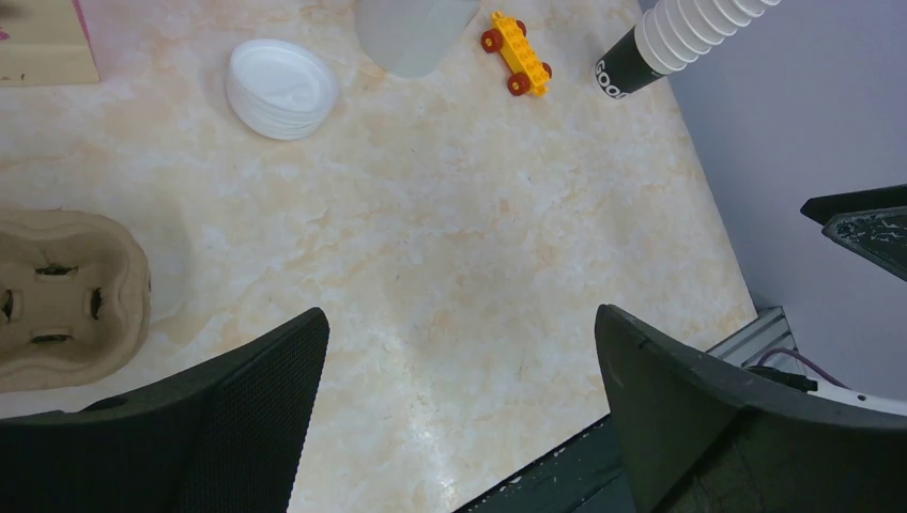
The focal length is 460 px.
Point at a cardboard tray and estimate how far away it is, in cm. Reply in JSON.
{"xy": [64, 295], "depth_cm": 30.5}
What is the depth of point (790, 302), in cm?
77.3
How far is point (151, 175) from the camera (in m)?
0.38
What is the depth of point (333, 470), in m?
0.40
